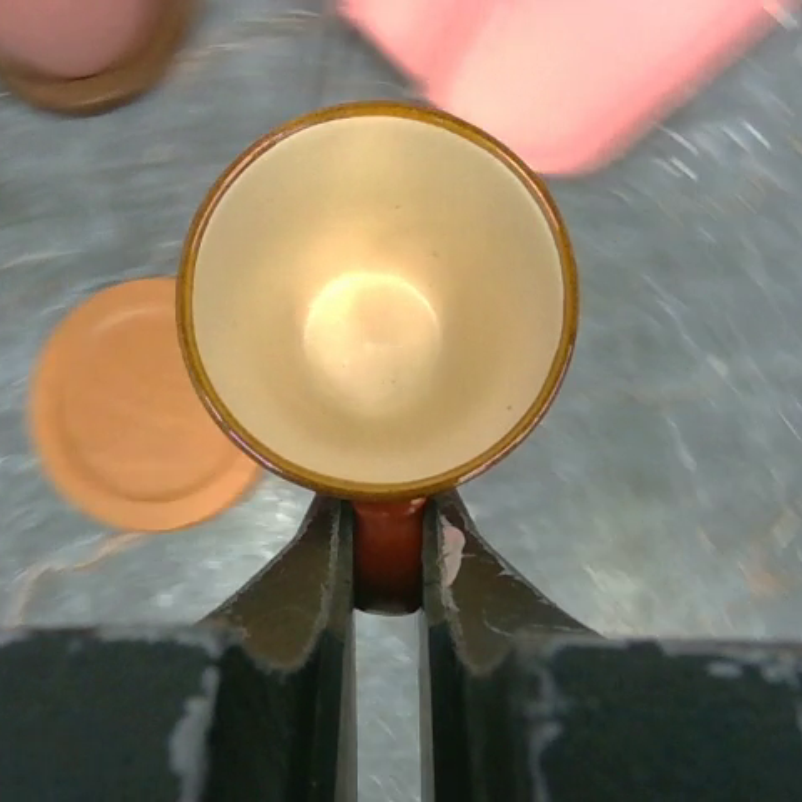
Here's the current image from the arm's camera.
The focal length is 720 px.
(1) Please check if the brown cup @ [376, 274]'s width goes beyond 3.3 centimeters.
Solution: Yes.
